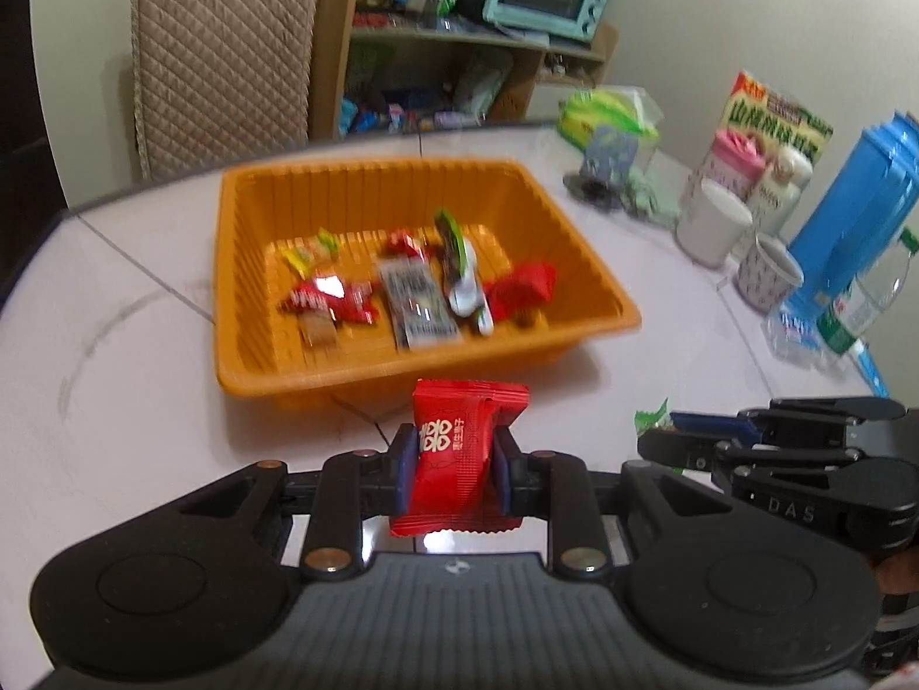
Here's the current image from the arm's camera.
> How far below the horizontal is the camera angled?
Around 50°.
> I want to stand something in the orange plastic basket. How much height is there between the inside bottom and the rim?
Around 7 cm.
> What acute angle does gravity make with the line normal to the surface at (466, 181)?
Around 74°.
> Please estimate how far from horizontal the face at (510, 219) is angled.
Around 76°.
